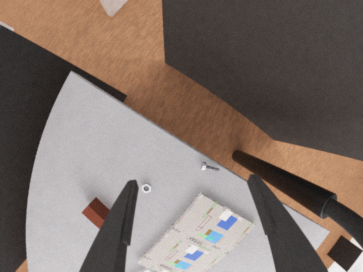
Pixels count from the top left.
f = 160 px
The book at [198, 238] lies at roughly 28.4 cm from the camera.
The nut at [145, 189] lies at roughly 27.4 cm from the camera.
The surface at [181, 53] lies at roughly 71.0 cm from the camera.
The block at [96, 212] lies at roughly 23.9 cm from the camera.
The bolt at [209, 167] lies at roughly 27.3 cm from the camera.
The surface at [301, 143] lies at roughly 76.0 cm from the camera.
